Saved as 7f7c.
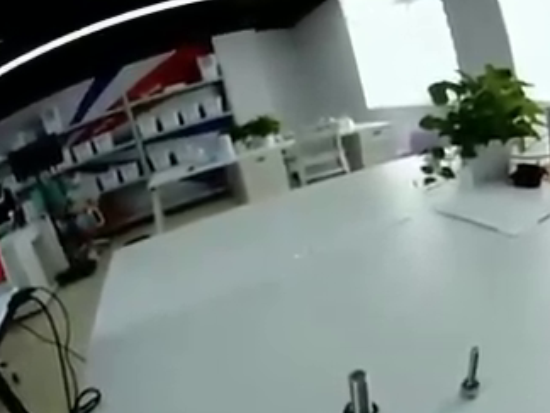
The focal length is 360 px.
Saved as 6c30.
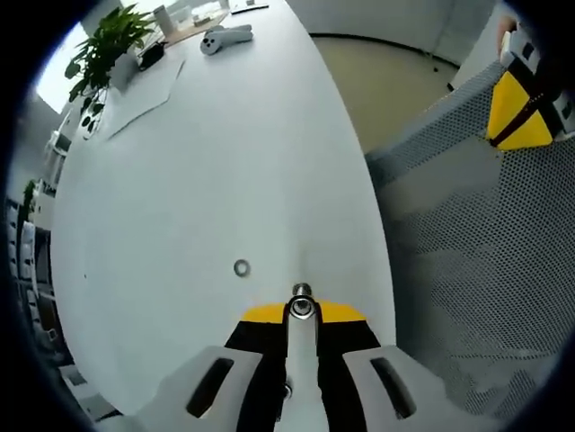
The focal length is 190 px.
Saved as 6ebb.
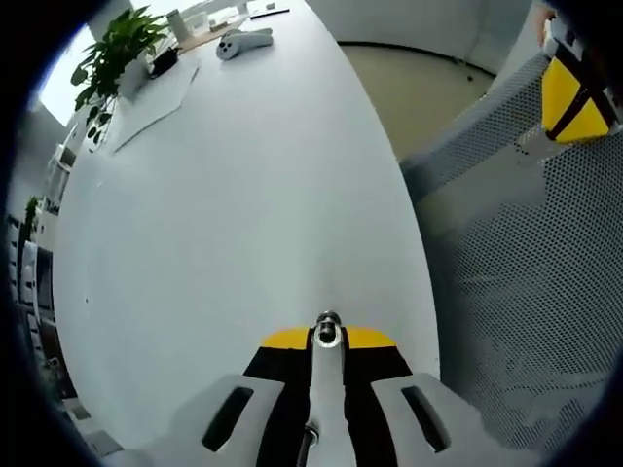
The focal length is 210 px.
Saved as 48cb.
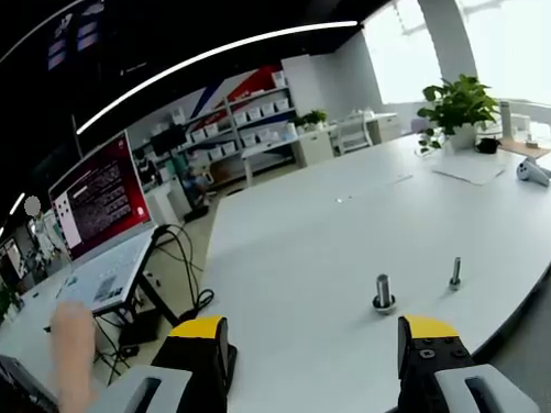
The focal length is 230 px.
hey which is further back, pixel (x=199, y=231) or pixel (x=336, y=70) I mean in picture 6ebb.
pixel (x=336, y=70)
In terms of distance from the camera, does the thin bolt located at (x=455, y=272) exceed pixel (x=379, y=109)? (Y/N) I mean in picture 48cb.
N
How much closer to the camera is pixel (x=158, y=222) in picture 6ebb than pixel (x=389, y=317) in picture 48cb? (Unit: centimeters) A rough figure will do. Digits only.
8
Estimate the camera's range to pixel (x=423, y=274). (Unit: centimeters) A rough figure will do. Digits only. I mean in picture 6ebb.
18
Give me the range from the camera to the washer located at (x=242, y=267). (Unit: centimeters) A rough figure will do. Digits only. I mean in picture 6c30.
20
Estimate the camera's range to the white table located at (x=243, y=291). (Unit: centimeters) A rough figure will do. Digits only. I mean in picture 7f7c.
67
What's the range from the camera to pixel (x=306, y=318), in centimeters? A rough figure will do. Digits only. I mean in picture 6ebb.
17
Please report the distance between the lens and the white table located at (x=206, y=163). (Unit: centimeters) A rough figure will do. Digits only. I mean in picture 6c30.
23
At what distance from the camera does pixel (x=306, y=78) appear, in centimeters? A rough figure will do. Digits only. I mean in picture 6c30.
25
